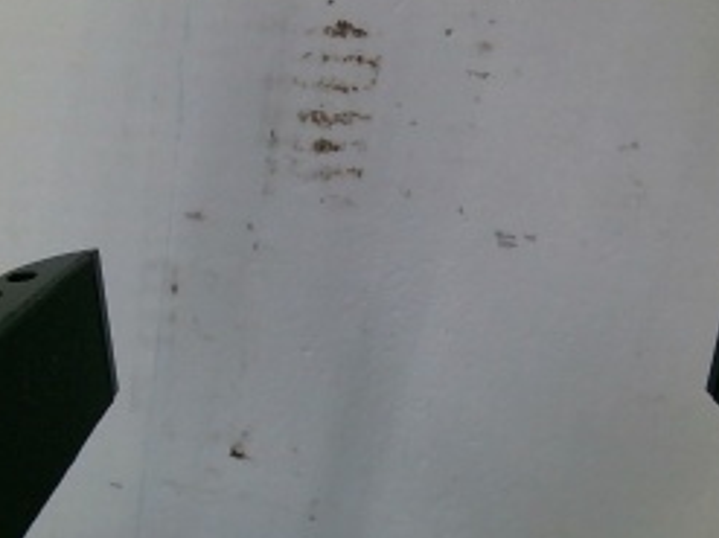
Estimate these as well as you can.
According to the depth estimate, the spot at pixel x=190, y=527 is 27.9 cm from the camera.
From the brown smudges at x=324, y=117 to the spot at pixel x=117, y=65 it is 8.6 cm.
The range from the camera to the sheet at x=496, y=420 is 26.3 cm.
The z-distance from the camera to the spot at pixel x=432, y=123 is 24.7 cm.
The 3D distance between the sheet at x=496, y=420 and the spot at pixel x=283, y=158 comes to 13.8 cm.
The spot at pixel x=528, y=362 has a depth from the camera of 25.9 cm.
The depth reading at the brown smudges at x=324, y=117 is 24.9 cm.
